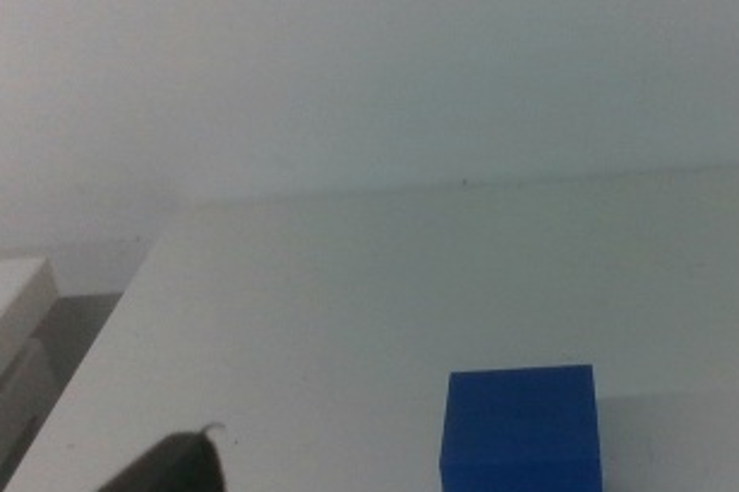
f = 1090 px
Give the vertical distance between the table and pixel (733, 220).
About 0.0 centimeters.

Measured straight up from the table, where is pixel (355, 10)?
About 11.0 centimeters.

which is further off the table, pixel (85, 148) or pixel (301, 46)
Pixel (301, 46).

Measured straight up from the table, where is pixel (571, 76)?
About 6.3 centimeters.

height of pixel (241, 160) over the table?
About 2.7 centimeters.

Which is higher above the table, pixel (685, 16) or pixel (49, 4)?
Pixel (49, 4).

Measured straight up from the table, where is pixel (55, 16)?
About 11.9 centimeters.

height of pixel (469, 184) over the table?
About 0.0 centimeters.

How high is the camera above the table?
About 26.8 centimeters.

